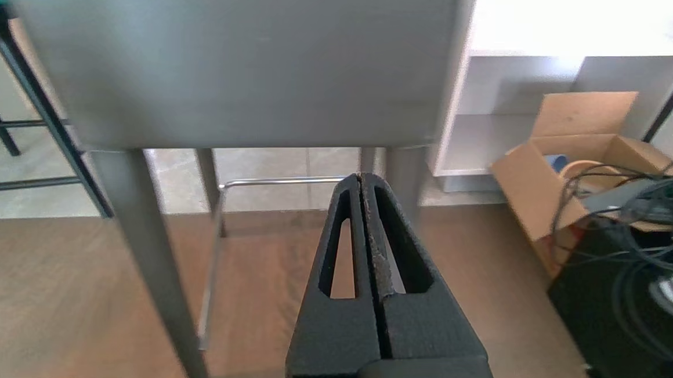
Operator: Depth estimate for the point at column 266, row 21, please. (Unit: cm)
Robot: 31.4
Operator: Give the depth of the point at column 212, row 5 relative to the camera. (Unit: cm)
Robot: 30.3
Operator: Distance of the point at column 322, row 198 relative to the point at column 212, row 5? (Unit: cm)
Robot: 88.0
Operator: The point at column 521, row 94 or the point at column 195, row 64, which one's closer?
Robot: point at column 195, row 64
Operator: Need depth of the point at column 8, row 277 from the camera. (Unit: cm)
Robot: 88.9
